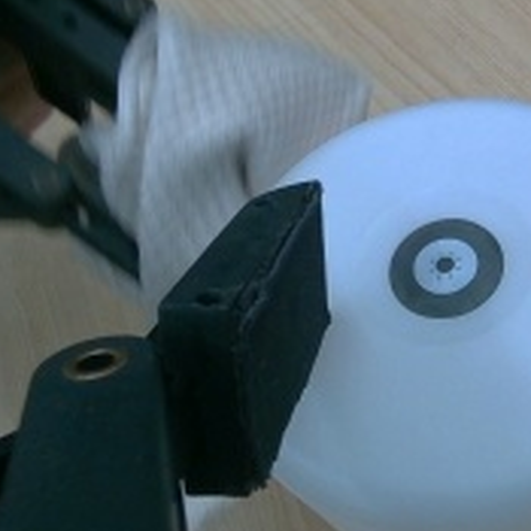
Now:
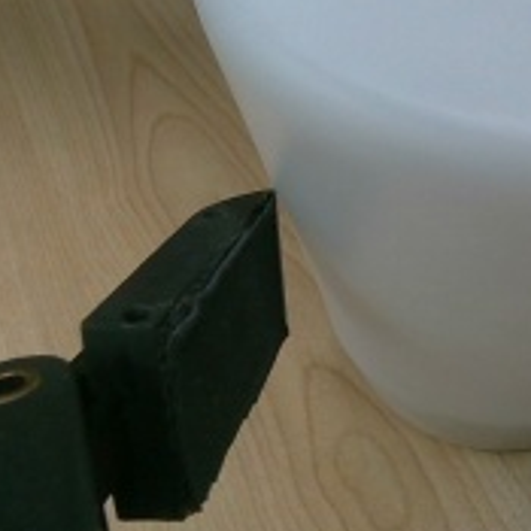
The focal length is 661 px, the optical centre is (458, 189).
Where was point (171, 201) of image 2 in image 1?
hidden
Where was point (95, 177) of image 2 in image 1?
hidden
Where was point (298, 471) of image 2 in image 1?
out of view
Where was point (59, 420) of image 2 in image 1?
on the gripper
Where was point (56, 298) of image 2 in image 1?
hidden
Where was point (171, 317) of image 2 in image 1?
on the gripper
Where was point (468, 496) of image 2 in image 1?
out of view
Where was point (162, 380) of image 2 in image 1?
on the gripper
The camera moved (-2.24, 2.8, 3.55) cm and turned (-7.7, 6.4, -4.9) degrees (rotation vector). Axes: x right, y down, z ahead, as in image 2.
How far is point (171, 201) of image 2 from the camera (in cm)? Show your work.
In image 1: hidden, so can't triangulate
Depth ≈ 19.5 cm
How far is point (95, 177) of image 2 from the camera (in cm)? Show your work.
In image 1: hidden, so can't triangulate
Depth ≈ 20.0 cm
